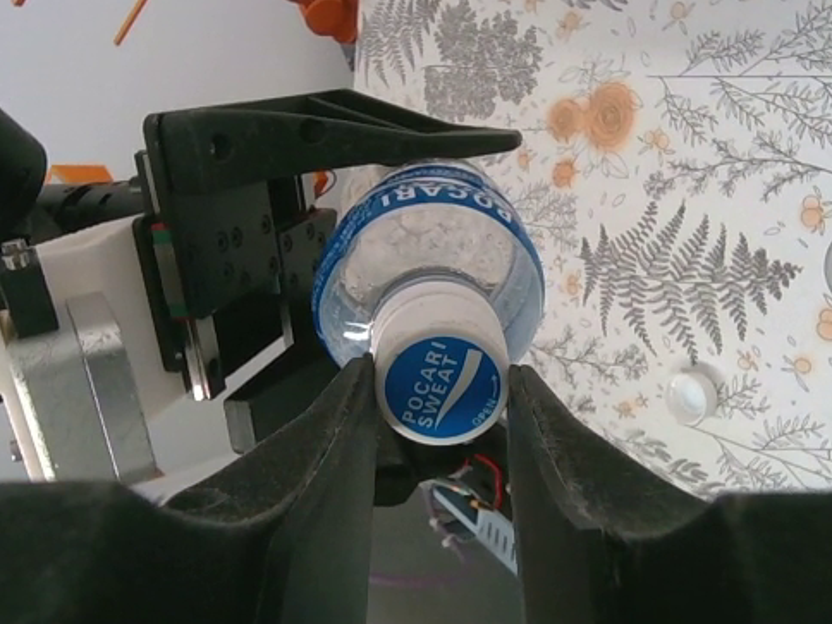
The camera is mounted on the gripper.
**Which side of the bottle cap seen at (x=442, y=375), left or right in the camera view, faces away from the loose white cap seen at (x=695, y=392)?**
left

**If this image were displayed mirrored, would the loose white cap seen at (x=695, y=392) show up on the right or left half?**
left

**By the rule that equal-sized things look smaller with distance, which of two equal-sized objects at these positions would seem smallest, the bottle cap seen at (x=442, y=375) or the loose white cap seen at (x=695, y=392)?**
the loose white cap

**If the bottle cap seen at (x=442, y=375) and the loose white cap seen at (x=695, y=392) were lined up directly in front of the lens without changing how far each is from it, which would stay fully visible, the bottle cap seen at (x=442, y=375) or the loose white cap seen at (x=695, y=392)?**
the bottle cap

